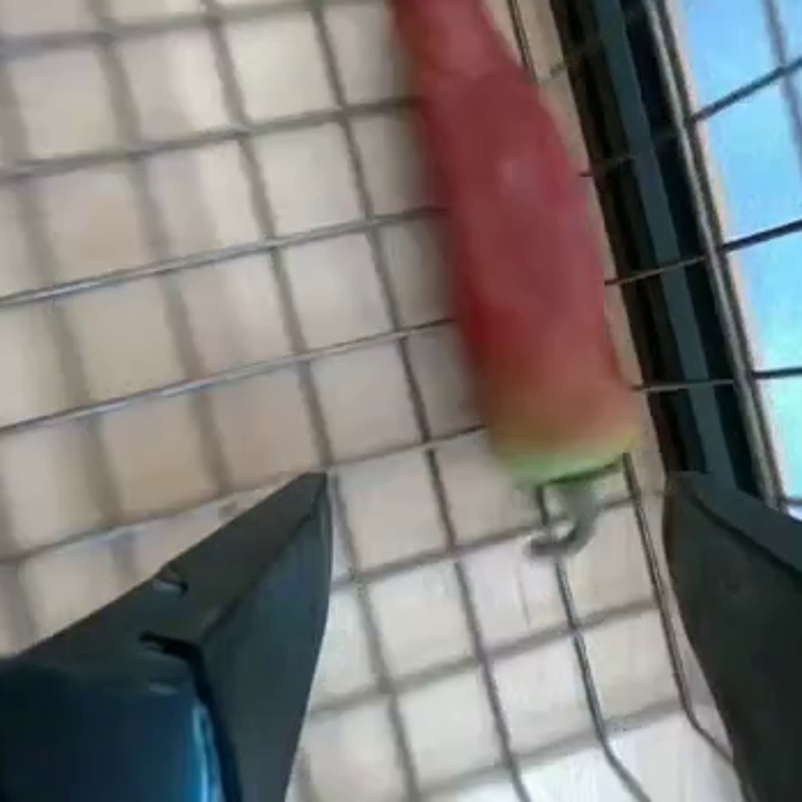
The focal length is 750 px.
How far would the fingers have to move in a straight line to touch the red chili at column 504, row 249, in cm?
~7.1 centimetres
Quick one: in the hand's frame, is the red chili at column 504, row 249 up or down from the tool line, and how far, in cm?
2.7 centimetres up
